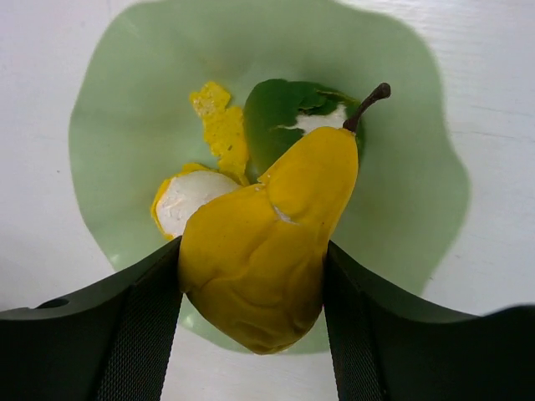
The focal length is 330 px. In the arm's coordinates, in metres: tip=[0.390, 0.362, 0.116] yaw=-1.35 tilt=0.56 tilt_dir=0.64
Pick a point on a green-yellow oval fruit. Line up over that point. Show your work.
Green-yellow oval fruit: pixel (280, 113)
Where the gripper would land: (253, 241)
Offset right in the image ≈ 0.000 m
Offset up in the image ≈ 0.052 m
Image right, in the arm's axes = (cos(yaw), sin(yaw)) = (cos(-1.35), sin(-1.35)) = (0.219, -0.976)
Image up, in the arm's axes = (-sin(yaw), cos(yaw)) = (0.976, 0.219)
Move = offset right · image right + offset up · image up = 0.000 · (0.219, -0.976) + 0.052 · (0.976, 0.219) = (0.051, 0.011) m
Target = tip + move = (0.390, 0.362) + (0.051, 0.011) = (0.441, 0.373) m
Distance to move = √(0.051² + 0.011²) = 0.052 m
Lined up to begin with (within 0.02 m)? 0.052 ≥ 0.02, so no
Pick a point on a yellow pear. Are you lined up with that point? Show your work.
Yellow pear: pixel (267, 242)
Where the gripper would land: (253, 241)
Offset right in the image ≈ 0.014 m
Offset up in the image ≈ 0.018 m
Image right, in the arm's axes = (cos(yaw), sin(yaw)) = (cos(-1.35), sin(-1.35)) = (0.219, -0.976)
Image up, in the arm's axes = (-sin(yaw), cos(yaw)) = (0.976, 0.219)
Move = offset right · image right + offset up · image up = 0.014 · (0.219, -0.976) + 0.018 · (0.976, 0.219) = (0.021, -0.010) m
Target = tip + move = (0.390, 0.362) + (0.021, -0.010) = (0.411, 0.352) m
Distance to move = √(0.021² + (-0.010)²) = 0.023 m
Lined up (within 0.02 m)? 0.023 ≥ 0.02, so no
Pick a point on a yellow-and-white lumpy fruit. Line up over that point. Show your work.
Yellow-and-white lumpy fruit: pixel (185, 198)
Where the gripper would land: (253, 241)
Offset right in the image ≈ -0.058 m
Offset up in the image ≈ -0.001 m
Image right, in the arm's axes = (cos(yaw), sin(yaw)) = (cos(-1.35), sin(-1.35)) = (0.219, -0.976)
Image up, in the arm's axes = (-sin(yaw), cos(yaw)) = (0.976, 0.219)
Move = offset right · image right + offset up · image up = -0.058 · (0.219, -0.976) + (-0.001) · (0.976, 0.219) = (-0.014, 0.056) m
Target = tip + move = (0.390, 0.362) + (-0.014, 0.056) = (0.376, 0.418) m
Distance to move = √((-0.014)² + 0.056²) = 0.058 m
Lined up to begin with (within 0.02 m)? 0.058 ≥ 0.02, so no
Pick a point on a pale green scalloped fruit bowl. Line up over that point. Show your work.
Pale green scalloped fruit bowl: pixel (401, 210)
Where the gripper would land: (253, 241)
Offset right in the image ≈ 0.070 m
Offset up in the image ≈ -0.001 m
Image right, in the arm's axes = (cos(yaw), sin(yaw)) = (cos(-1.35), sin(-1.35)) = (0.219, -0.976)
Image up, in the arm's axes = (-sin(yaw), cos(yaw)) = (0.976, 0.219)
Move = offset right · image right + offset up · image up = 0.070 · (0.219, -0.976) + (-0.001) · (0.976, 0.219) = (0.014, -0.069) m
Target = tip + move = (0.390, 0.362) + (0.014, -0.069) = (0.404, 0.293) m
Distance to move = √(0.014² + (-0.069)²) = 0.070 m
Lined up to begin with (within 0.02 m)? 0.070 ≥ 0.02, so no
